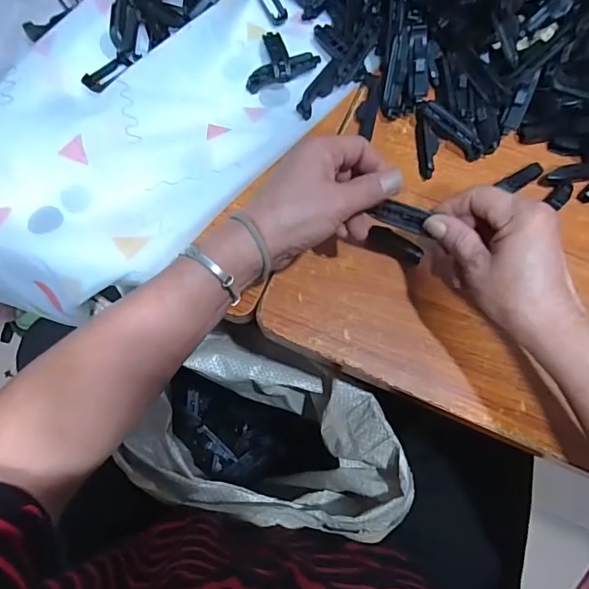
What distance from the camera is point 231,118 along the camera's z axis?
454 millimetres

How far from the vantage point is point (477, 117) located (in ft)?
1.49

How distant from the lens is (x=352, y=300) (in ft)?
1.35

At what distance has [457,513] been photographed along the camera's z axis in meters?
0.45

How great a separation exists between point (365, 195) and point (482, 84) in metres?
0.22

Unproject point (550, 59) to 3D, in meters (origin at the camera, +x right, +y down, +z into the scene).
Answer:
(0.233, -0.213, 0.436)

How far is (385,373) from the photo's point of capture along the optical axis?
0.39 m

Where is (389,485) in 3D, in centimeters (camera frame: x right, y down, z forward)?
(9.2, 18.6, 43.2)

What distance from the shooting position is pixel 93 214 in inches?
16.50

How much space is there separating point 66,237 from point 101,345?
0.608 ft

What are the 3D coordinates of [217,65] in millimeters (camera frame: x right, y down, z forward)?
(-79, -233, 476)

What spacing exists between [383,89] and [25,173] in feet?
1.14

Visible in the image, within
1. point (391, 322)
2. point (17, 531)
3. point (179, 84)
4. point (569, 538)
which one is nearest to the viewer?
point (17, 531)

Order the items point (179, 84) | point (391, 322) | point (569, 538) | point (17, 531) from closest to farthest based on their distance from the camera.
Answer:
point (17, 531), point (391, 322), point (179, 84), point (569, 538)

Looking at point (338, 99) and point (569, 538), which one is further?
point (569, 538)

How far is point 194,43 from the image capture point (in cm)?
47.1

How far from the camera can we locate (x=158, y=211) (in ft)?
1.37

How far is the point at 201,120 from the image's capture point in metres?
0.45

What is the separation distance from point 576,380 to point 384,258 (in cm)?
18.7

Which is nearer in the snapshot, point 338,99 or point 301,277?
point 301,277

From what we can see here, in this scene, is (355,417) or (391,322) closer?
(391,322)

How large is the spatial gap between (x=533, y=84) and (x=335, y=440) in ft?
1.29

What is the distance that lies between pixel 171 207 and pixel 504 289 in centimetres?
28.7
